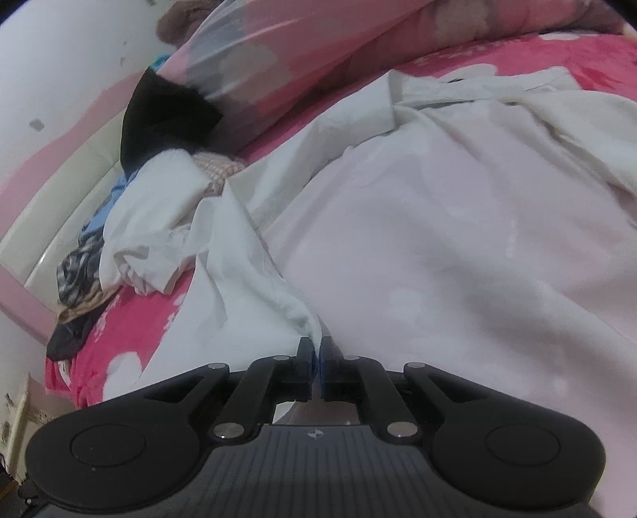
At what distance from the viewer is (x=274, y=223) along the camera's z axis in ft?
1.007

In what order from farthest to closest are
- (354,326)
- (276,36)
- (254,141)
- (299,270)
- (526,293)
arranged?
(254,141), (276,36), (299,270), (354,326), (526,293)

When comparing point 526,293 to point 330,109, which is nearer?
point 526,293

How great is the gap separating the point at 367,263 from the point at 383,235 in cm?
2.3

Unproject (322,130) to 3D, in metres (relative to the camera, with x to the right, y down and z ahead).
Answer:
(0.006, -0.171, 0.322)

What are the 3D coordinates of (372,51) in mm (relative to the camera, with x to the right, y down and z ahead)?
(102, -413, 430)

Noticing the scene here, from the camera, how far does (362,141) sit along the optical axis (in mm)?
303

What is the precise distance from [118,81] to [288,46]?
4.451 ft

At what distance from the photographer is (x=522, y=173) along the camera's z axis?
6.13 inches

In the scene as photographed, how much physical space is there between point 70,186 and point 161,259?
41.40 inches

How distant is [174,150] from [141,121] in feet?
0.390

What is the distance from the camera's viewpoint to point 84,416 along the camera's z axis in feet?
0.161

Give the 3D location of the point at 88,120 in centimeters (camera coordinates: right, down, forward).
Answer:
(-106.9, -72.4, 93.7)

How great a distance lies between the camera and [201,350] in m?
0.195

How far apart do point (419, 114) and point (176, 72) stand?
476 mm

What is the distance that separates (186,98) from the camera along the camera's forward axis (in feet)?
1.488

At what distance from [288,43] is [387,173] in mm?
329

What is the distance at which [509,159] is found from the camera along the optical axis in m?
0.169

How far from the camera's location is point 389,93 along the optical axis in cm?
29.6

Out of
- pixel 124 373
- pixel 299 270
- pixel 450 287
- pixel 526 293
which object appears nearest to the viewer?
pixel 526 293

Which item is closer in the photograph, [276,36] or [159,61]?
[276,36]

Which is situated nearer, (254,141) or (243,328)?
(243,328)

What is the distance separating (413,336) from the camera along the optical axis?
0.143m
